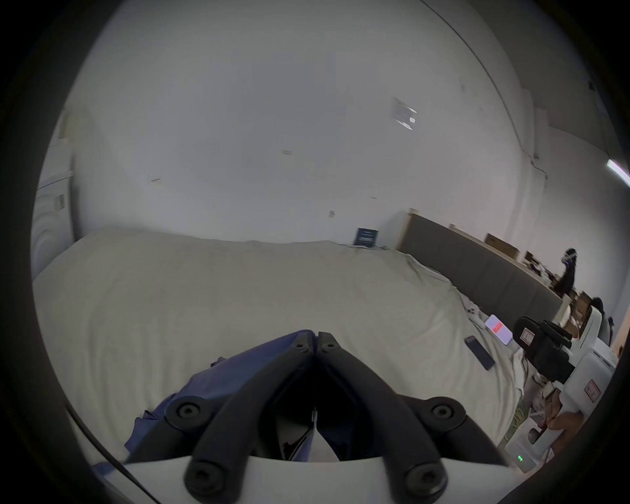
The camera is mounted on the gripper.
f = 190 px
measured depth of the point at (201, 131) (cm) = 61.8
depth of the point at (441, 129) (cm) = 106.1
the point at (386, 234) depth (from camera) (cm) = 130.6
the point at (466, 164) to the point at (386, 234) straight line (cm) = 128.3
the point at (456, 330) vs the point at (466, 164) nearer camera = point at (456, 330)
distance the point at (403, 268) to the point at (441, 129) (cm) = 122.1
